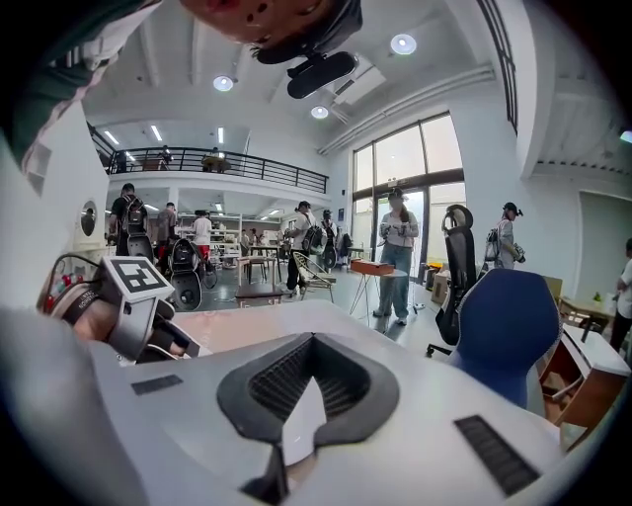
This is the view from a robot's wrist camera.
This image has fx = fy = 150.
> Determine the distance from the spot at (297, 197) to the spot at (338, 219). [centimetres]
146.2 cm
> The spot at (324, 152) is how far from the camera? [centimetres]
458.2 cm
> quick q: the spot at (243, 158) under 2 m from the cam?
no
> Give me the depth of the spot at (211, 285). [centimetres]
232.4 cm
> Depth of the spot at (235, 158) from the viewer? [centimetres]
345.2 cm
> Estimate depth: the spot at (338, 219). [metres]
4.679 m
